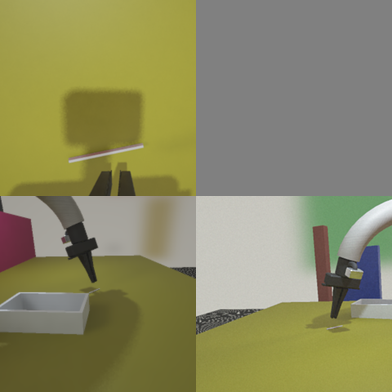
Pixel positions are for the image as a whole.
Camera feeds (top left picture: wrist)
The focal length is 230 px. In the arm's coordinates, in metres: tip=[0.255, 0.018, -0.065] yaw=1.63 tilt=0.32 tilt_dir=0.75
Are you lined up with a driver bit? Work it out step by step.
Driver bit: pixel (105, 152)
Going straight down, the gripper lands at: (110, 152)
Error right in the picture ~ -0.004 m
Error up in the picture ~ 0.000 m
Picture right, in the arm's axes = (cos(yaw), sin(yaw)) = (cos(1.63), sin(1.63)) = (-0.059, 0.998)
Picture up, in the arm's axes = (-sin(yaw), cos(yaw)) = (-0.998, -0.059)
Move = error right * picture right + error up * picture up = -0.004 * (-0.059, 0.998) + 0.000 * (-0.998, -0.059) = (0.000, -0.004) m
New position = tip + move = (0.255, 0.018) + (0.000, -0.004) = (0.255, 0.014) m
Distance to move = sqrt(0.000**2 + (-0.004)**2) = 0.004 m
Lined up (within 0.02 m)? 0.004 < 0.02, so yes
